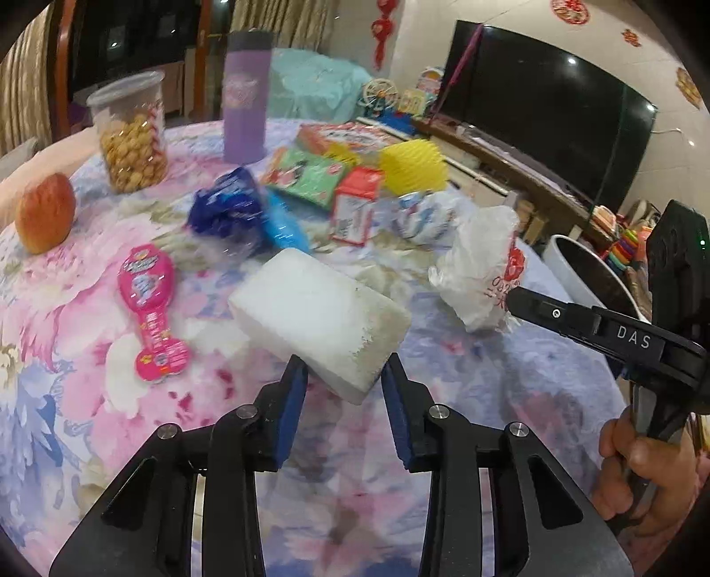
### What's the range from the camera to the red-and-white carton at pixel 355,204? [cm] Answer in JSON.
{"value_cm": 20.6}

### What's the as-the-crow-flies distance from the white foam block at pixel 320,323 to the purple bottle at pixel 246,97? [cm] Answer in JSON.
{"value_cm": 31.8}

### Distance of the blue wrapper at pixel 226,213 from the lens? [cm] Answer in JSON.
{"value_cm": 16.1}

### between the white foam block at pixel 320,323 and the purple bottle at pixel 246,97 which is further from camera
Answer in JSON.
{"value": "purple bottle"}

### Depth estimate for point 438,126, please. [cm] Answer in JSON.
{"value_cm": 126.5}

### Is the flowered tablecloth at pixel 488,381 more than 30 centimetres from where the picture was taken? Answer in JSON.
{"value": false}

